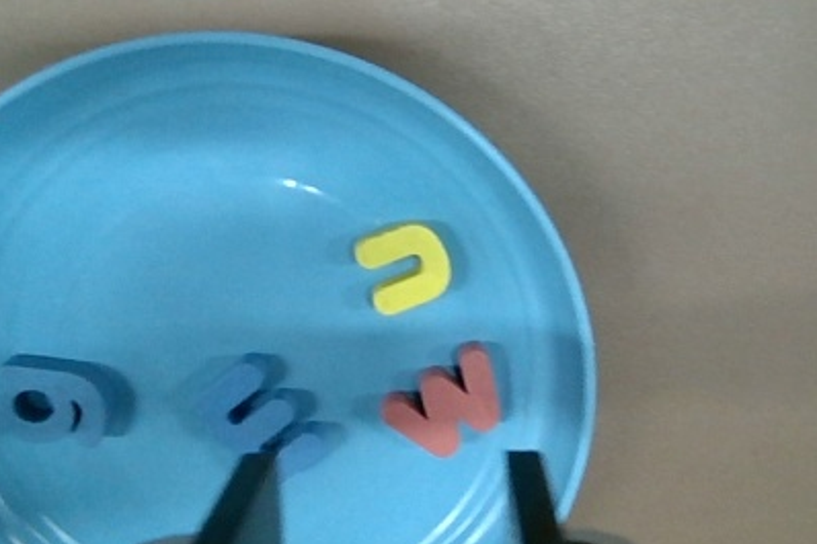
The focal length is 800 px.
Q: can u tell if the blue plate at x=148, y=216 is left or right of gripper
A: Left
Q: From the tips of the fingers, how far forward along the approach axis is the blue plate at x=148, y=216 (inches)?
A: 2.6 inches
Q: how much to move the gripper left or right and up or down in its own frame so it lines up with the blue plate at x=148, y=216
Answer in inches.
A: Left: 2.8 inches and up: 1.9 inches
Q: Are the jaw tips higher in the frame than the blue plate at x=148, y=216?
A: No
